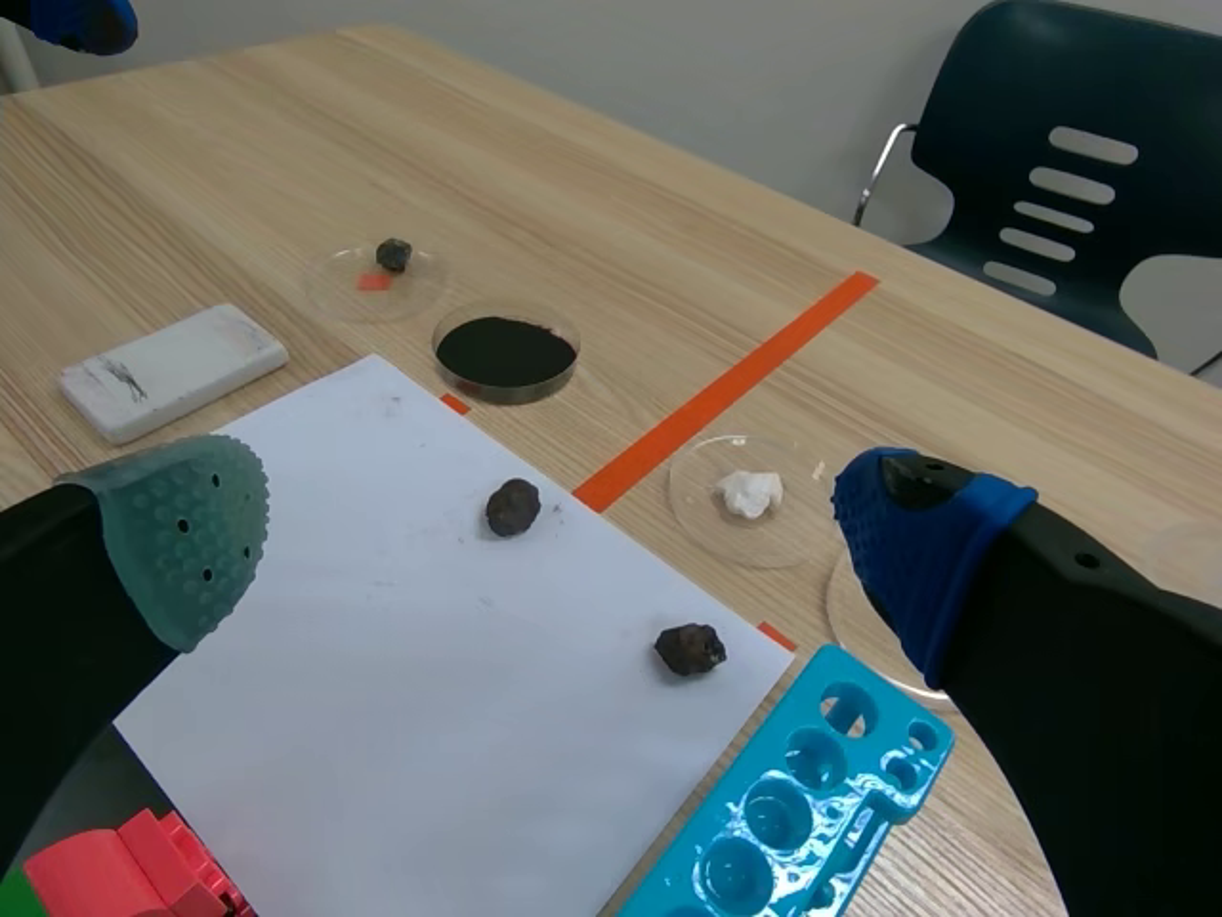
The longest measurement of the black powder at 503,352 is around 8.2 cm.
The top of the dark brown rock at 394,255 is 1.7 cm above the table.
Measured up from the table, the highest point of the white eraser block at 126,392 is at 1.6 cm.
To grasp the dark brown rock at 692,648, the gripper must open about 2.6 cm.
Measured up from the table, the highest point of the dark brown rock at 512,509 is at 2.0 cm.
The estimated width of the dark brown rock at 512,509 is 2.9 cm.
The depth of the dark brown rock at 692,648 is 31.8 cm.
